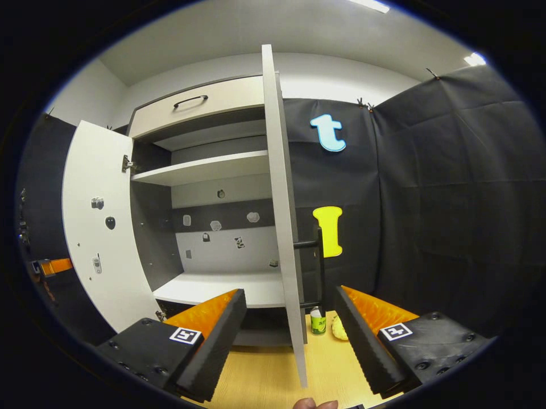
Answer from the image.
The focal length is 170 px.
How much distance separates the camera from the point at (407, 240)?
That's 63.2 centimeters.
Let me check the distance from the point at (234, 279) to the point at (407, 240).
About 81.5 centimeters apart.
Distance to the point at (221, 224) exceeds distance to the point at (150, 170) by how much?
17.9 centimeters behind.
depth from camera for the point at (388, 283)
Roughly 69.3 centimeters.
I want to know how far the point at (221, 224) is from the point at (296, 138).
roughly 54.3 centimeters
